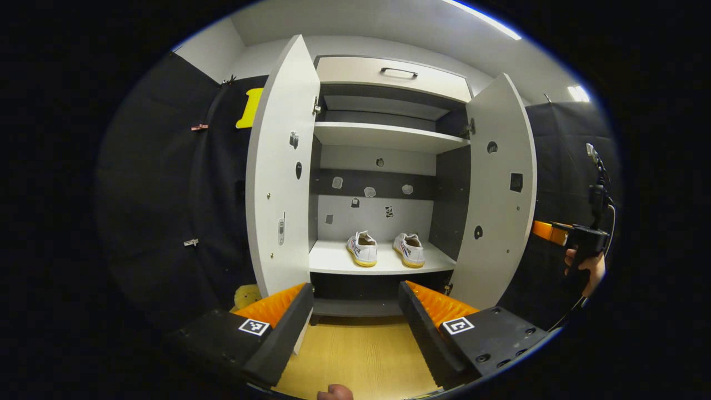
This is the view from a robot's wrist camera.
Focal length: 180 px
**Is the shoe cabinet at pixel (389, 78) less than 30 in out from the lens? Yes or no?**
Yes.

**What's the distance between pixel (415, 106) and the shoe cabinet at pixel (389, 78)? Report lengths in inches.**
About 7.5 in.

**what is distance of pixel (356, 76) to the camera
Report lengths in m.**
About 0.416 m.

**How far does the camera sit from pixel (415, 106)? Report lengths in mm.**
About 556 mm.

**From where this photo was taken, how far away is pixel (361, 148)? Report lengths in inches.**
About 28.0 in.

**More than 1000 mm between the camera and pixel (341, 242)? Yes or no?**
No.

